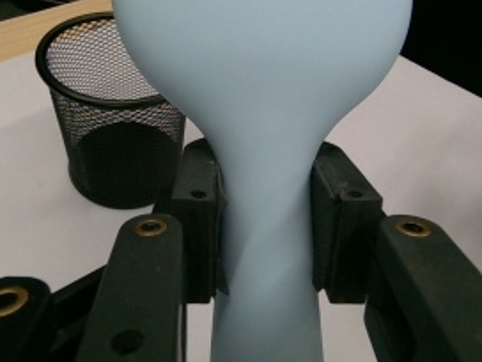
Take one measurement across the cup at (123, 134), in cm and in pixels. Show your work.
True span ≈ 12.7 cm
Opposite edges: (87, 14), (144, 204)
Span in pixels = √((144 - 87)² + (204 - 14)²) = 198 px
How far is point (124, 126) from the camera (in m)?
0.21
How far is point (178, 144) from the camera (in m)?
0.25
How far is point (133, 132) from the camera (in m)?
0.21
